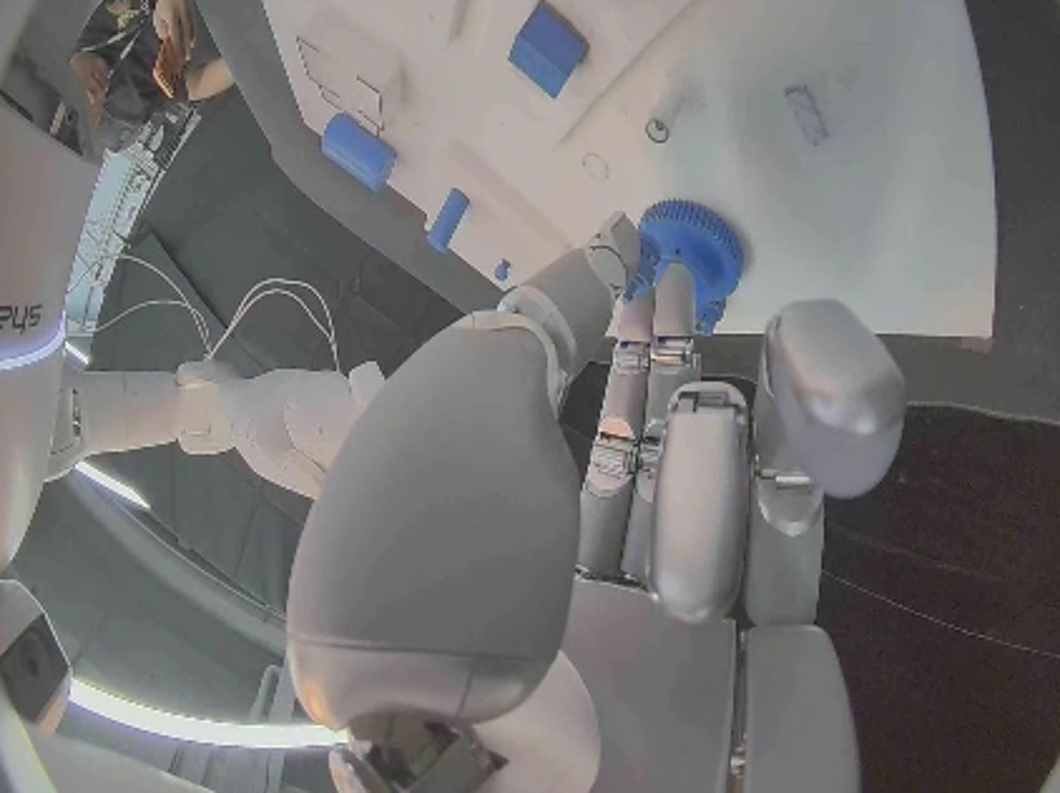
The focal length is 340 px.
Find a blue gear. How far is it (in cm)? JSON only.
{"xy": [681, 229], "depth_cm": 14.4}
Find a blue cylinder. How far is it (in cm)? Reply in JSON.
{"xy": [455, 204], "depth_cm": 24.1}
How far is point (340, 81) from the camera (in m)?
0.16
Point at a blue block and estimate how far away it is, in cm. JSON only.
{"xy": [548, 46], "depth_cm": 9.5}
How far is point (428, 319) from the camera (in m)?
1.21
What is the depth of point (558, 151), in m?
0.16
